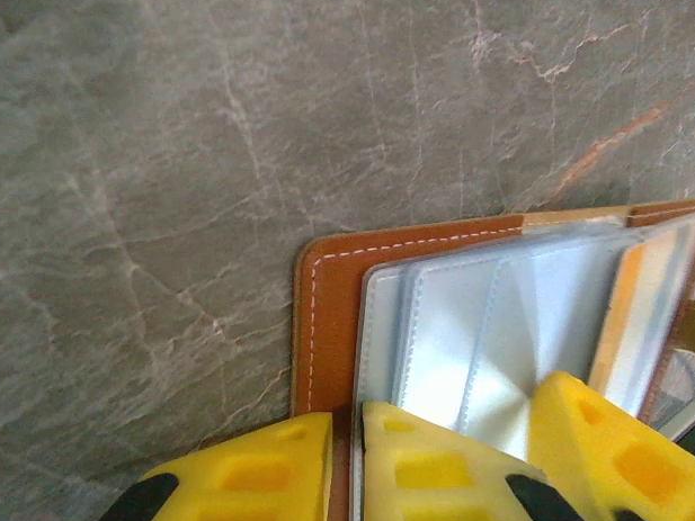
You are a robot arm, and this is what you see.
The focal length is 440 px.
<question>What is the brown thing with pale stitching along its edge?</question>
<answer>It looks like an open card holder or wallet with clear plastic sleeves inside.</answer>
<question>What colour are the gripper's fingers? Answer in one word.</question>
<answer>Yellow</answer>
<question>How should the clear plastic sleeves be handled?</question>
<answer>Turn them gently one at a time so the thin plastic doesn't crease or tear.</answer>
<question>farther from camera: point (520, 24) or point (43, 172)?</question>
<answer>point (520, 24)</answer>
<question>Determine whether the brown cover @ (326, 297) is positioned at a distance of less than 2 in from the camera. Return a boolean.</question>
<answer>false</answer>
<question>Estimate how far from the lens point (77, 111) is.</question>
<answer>2.0 in</answer>
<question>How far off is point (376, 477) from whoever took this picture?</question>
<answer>2.5 in</answer>
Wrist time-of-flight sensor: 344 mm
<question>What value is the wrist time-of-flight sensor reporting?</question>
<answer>344 mm</answer>
